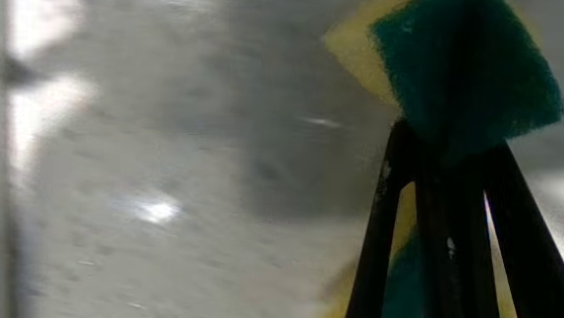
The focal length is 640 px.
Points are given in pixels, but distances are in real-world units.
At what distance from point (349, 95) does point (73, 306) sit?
0.09 meters

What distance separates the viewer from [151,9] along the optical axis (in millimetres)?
135

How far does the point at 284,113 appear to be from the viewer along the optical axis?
14.3 cm

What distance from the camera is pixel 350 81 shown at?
0.14 meters

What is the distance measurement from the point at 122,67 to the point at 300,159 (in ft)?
0.14

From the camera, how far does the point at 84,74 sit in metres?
0.14

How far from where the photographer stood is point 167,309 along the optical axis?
17.0 centimetres

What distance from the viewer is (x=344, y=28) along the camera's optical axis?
0.13 m

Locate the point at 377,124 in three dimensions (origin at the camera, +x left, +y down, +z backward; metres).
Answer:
(-0.021, -0.008, -0.141)

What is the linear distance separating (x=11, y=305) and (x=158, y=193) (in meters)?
0.05

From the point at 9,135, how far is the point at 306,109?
0.07 meters

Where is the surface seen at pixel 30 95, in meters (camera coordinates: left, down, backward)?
(0.052, -0.014, -0.147)

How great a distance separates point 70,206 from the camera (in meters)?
0.16

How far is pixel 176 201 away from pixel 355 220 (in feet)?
0.14

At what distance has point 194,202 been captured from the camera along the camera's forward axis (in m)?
0.16

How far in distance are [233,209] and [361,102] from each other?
41 millimetres

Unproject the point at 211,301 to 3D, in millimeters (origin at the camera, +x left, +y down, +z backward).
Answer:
(17, 36, -169)

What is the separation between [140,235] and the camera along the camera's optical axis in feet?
0.53
